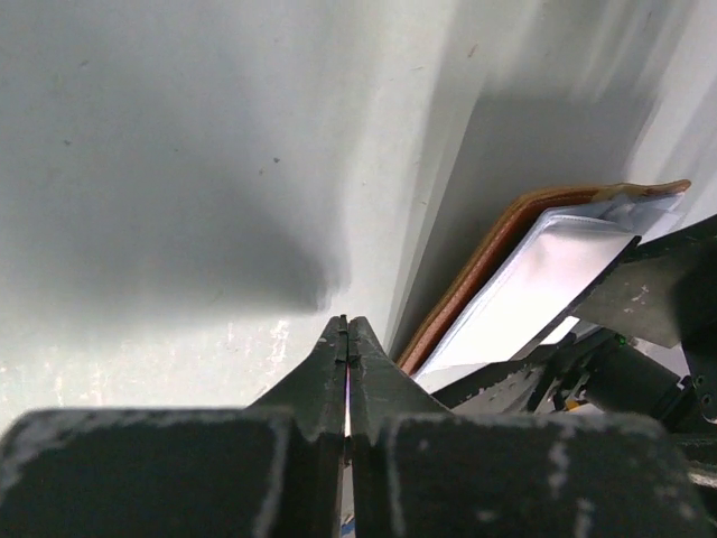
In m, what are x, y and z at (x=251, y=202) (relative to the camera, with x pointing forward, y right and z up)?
(0.113, -0.025, 0.016)

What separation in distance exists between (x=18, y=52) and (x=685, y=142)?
358mm

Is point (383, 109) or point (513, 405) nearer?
point (383, 109)

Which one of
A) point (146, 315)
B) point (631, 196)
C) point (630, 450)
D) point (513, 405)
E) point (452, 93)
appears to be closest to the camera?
point (630, 450)

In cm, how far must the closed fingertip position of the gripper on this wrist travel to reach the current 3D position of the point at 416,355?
5.1

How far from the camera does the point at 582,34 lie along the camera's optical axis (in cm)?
16.7

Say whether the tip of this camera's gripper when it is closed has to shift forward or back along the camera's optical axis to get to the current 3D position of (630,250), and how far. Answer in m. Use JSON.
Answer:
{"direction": "forward", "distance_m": 0.050}

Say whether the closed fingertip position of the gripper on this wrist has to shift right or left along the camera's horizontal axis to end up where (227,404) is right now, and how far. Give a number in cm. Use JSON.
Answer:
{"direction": "left", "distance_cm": 3.6}

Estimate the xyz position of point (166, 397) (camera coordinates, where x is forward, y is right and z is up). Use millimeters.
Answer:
(127, -51, -34)

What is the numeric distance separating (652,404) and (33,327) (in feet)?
1.399

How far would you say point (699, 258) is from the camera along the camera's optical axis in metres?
0.187

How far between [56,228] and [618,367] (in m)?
0.432

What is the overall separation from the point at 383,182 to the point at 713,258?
140 mm

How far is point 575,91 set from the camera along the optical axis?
0.184m

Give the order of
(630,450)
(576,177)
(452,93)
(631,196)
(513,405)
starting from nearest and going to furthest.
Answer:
(630,450)
(452,93)
(631,196)
(576,177)
(513,405)

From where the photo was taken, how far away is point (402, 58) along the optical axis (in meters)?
0.120

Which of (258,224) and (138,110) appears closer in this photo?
(138,110)

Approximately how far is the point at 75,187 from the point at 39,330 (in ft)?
0.102

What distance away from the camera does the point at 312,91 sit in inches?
4.25

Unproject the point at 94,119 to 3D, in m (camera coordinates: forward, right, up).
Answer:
(0.082, -0.046, 0.026)

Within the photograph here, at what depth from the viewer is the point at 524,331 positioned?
21.3 centimetres

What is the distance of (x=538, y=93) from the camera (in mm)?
168

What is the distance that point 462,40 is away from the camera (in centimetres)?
13.0

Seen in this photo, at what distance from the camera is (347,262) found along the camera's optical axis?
0.485 feet

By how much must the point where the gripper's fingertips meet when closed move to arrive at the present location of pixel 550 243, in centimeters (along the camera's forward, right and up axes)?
(2.5, 7.2, 2.8)

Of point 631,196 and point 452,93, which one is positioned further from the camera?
point 631,196

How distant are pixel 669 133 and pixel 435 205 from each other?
0.669 ft
